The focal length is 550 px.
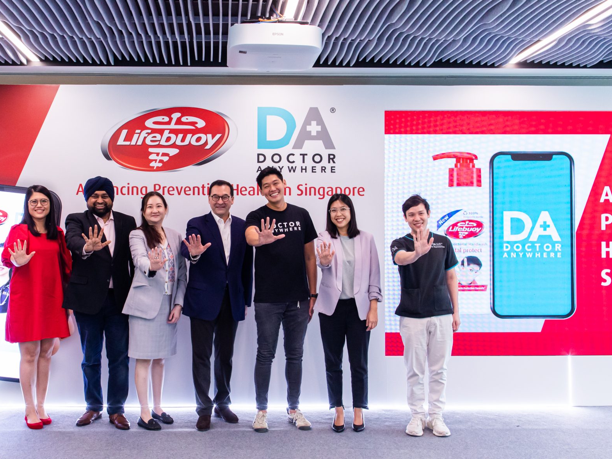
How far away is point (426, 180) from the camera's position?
4989 mm

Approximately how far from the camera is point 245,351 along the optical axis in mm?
4710

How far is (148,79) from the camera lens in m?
4.81

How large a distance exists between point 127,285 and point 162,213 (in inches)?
24.6

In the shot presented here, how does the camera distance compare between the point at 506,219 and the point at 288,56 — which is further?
the point at 506,219

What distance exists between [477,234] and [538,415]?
5.11 feet

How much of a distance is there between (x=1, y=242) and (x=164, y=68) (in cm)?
207

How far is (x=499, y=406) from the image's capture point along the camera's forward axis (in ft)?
16.5

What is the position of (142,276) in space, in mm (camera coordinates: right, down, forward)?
(-1188, 340, 3901)

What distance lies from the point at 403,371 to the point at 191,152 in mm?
2632

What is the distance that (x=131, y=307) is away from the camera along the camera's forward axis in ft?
12.8

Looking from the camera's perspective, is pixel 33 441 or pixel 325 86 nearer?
pixel 33 441

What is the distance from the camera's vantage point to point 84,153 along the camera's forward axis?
456 cm

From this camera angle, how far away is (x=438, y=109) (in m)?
5.05

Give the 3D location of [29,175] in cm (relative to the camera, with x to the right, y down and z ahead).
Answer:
(-238, -47, 450)

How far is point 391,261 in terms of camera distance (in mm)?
4916

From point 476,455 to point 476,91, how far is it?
3.02 meters

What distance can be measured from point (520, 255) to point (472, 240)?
1.47 ft

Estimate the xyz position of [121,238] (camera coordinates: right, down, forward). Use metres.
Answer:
(-1.40, 0.07, 4.05)

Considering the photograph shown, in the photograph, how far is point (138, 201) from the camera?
459 cm
